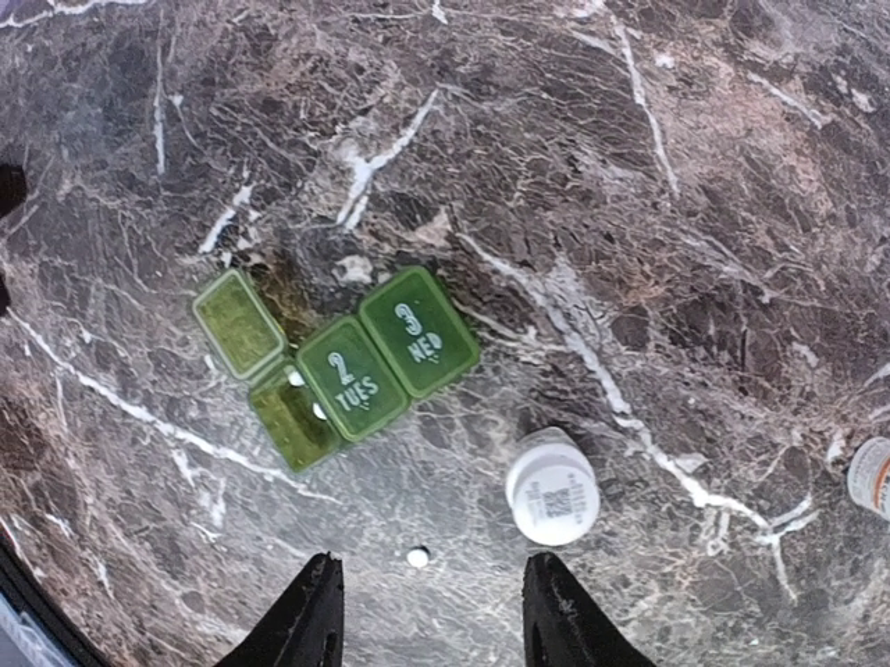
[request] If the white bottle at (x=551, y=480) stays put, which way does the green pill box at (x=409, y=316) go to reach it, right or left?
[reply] Right.
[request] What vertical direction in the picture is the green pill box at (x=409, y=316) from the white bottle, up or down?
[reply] Up.
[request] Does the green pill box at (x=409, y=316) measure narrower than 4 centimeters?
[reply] Yes.
